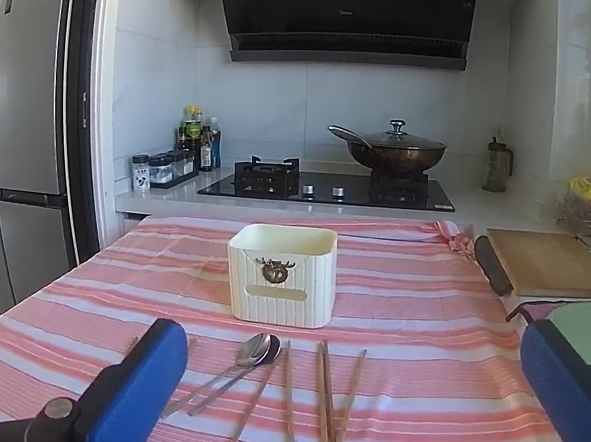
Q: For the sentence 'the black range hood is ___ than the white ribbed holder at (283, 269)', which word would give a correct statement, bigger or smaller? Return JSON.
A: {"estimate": "bigger"}
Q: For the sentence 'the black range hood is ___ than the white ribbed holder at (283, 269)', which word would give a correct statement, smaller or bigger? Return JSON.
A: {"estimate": "bigger"}
